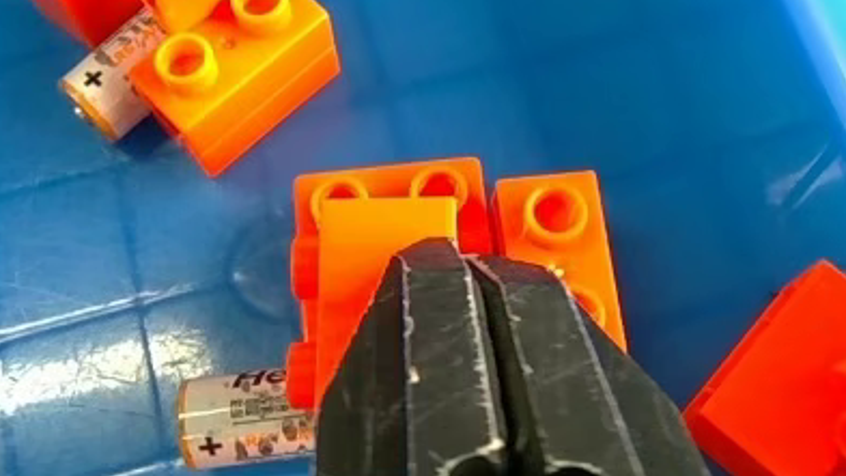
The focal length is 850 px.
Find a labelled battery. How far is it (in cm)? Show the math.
Position in the image: (248, 410)
Edge pixels: (239, 374), (249, 462)
Size in the image = √((249 - 239)² + (462 - 374)²) = 89 px
Physical size ≈ 1.3 cm
Depth = focal length · physical size / size in the image = 850 · 1.3 / 89 = 12.4 cm
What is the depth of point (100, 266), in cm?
14.4
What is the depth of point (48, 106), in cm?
15.4
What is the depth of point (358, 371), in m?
0.077
